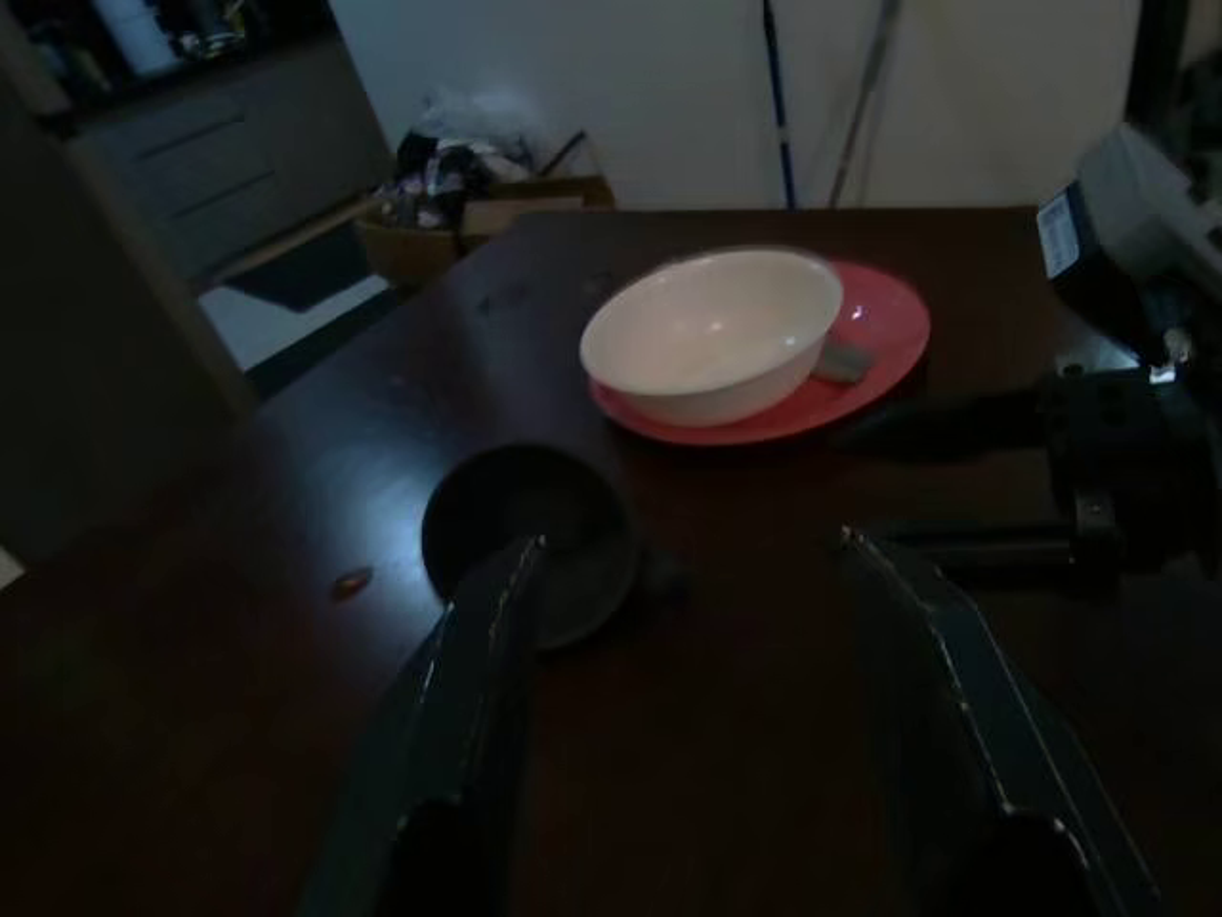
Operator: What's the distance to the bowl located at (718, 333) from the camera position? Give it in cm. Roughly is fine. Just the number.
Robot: 50
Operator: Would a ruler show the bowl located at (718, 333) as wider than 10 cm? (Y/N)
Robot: Y
